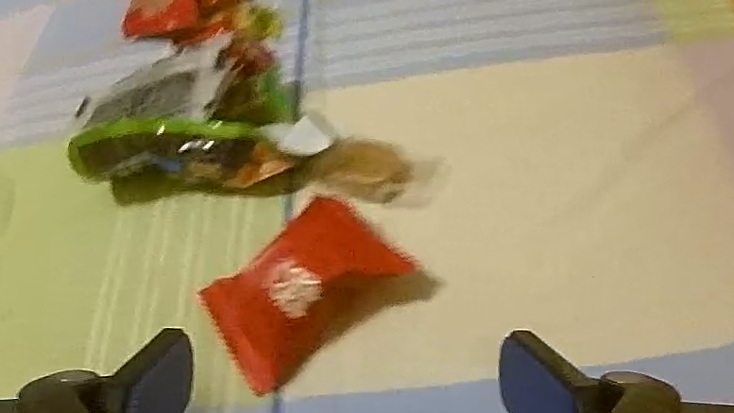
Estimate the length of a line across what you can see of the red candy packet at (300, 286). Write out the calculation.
True span ≈ 6.3 cm
Opposite edges: (229, 348), (369, 227)
Span in the image = √((369 − 229)² + (348 − 227)²) = 185 px
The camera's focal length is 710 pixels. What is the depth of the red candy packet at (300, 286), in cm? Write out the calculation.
Depth = focal length × true span / span in the image = 710 × 6.3 / 185 = 24.2 cm
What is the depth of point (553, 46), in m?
0.30
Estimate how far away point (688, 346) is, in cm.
19.6
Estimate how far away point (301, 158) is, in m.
0.28
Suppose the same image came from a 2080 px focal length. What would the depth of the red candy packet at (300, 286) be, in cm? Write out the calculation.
Depth = focal length × true span / span in the image = 2080 × 6.3 / 185 = 70.8 cm
